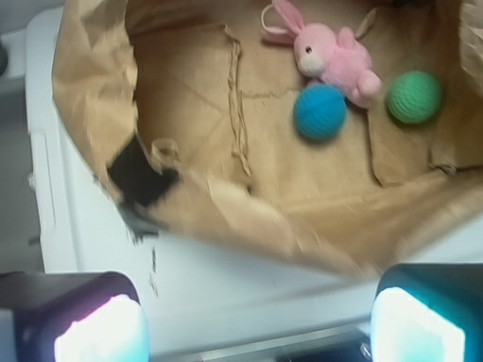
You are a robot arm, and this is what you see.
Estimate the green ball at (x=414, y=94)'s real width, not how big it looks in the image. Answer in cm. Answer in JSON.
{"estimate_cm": 4}
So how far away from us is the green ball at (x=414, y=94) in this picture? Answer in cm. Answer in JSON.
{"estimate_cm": 23}
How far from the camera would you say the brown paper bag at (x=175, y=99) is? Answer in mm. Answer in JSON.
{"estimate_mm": 250}
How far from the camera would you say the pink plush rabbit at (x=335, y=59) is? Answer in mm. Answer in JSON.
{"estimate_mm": 230}
